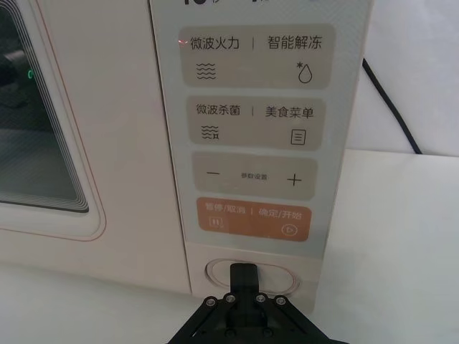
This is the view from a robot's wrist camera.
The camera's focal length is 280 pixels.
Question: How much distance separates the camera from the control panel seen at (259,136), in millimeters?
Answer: 126 mm.

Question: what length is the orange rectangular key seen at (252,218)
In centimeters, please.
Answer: 6.0 cm.

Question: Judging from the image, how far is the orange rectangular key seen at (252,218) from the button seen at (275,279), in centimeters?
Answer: 4.8 cm.

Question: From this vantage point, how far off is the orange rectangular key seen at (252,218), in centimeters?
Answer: 15.0 cm.

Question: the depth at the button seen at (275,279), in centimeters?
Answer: 17.1 cm.

